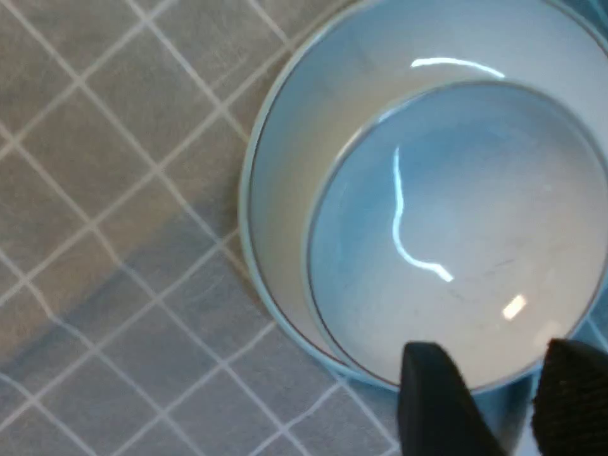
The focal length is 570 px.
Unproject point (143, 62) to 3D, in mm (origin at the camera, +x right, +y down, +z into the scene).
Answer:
(-69, -71, 248)

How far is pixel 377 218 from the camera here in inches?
10.41

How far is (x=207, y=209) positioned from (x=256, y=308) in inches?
2.11

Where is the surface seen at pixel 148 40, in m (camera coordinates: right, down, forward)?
(-0.067, -0.080, 0.246)

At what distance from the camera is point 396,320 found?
27.4 cm

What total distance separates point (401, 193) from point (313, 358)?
3.63 inches

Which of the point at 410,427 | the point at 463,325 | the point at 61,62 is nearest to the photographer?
the point at 410,427

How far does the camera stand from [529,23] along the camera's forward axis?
0.246 m

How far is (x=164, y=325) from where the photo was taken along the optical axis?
27.1 cm

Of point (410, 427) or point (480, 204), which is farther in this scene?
point (480, 204)

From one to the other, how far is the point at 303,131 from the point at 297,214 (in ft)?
0.119

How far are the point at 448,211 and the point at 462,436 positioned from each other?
0.632ft

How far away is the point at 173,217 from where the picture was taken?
10.30 inches

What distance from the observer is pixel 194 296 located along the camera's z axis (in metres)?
0.270

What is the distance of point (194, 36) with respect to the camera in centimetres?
24.8

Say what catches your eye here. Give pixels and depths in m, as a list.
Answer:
- bowl (462, 235): 0.272 m
- plate (285, 190): 0.252 m

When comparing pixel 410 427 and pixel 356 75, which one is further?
pixel 356 75

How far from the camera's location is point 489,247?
0.274 meters
